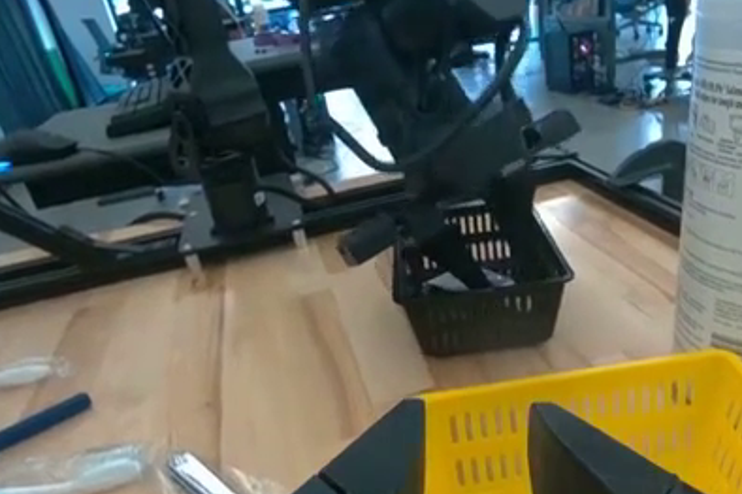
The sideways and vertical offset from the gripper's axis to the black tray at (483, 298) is 0.022 meters to the right and 0.068 meters down.
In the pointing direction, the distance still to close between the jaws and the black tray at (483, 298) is 0.269 meters.
